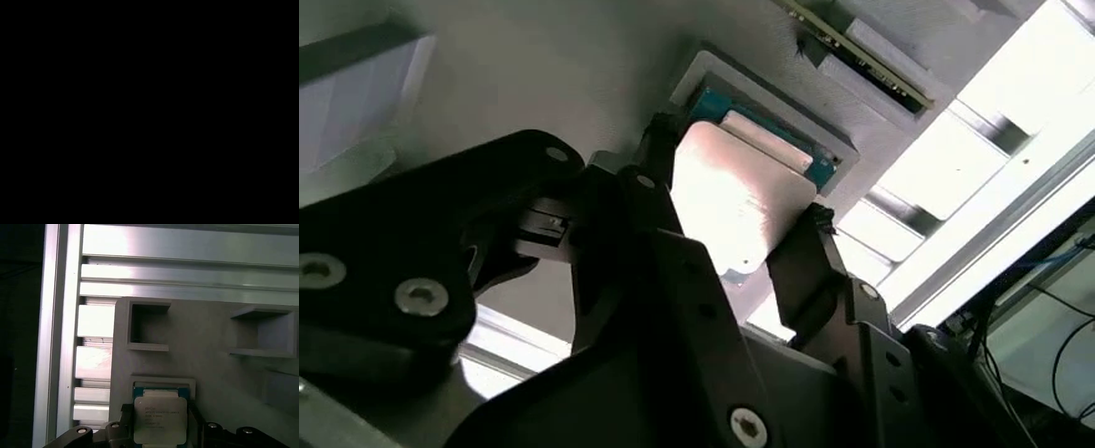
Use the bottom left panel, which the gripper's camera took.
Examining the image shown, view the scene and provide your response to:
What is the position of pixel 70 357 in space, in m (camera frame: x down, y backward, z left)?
(0.019, -0.179, 0.075)

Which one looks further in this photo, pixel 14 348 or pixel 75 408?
pixel 14 348

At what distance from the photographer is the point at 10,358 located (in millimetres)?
1012

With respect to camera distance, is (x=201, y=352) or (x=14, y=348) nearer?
(x=201, y=352)

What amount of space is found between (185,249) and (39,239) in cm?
113.6

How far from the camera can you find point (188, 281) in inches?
7.15

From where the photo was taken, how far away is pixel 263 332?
16.5 cm

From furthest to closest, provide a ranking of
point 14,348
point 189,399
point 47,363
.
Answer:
point 14,348 > point 47,363 > point 189,399

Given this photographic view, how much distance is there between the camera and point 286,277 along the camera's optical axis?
0.182 metres

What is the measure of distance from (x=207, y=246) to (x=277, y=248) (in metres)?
0.070

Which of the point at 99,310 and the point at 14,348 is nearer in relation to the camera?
the point at 99,310

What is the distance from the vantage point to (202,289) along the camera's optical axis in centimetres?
18.1

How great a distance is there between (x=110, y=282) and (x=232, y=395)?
15.9 cm

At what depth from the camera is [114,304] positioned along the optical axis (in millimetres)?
182

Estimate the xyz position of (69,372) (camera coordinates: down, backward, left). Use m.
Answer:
(0.034, -0.178, 0.076)

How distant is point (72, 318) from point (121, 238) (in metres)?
0.092

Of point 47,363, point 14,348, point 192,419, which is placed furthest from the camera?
point 14,348

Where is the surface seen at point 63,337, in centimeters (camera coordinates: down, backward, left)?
(0.0, -17.9, 8.3)

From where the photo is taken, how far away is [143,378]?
16.3 cm

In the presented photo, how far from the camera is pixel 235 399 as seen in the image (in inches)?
6.78

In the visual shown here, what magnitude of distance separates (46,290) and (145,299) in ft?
0.318

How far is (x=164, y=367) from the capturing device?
17.2 centimetres

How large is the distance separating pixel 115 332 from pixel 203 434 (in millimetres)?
111
